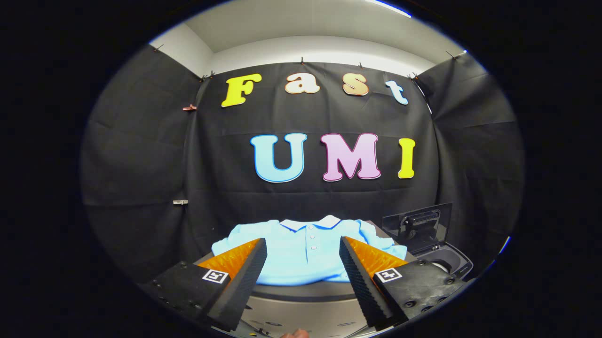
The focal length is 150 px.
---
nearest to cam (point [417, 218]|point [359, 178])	point [417, 218]
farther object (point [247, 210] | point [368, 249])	point [247, 210]
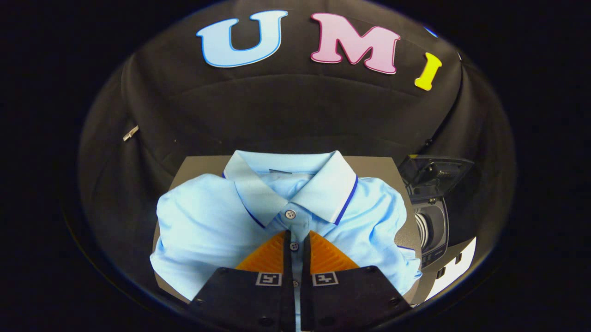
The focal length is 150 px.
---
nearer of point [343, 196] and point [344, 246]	point [344, 246]
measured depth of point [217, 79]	39.0 centimetres
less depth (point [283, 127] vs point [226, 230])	point [226, 230]
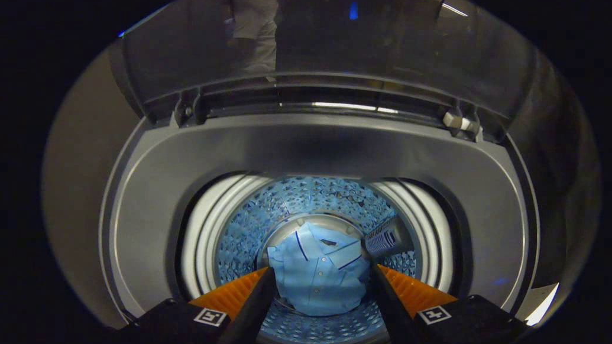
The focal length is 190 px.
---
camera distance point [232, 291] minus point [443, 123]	-3.5 centimetres
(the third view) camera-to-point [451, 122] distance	12.5 centimetres
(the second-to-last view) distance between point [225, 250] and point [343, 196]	14.3 centimetres
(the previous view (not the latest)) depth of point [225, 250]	12.6 centimetres
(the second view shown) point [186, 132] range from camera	56.4 centimetres
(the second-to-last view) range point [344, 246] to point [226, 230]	12.3 centimetres
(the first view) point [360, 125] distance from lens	85.4 centimetres
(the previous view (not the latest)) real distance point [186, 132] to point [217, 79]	34.5 centimetres
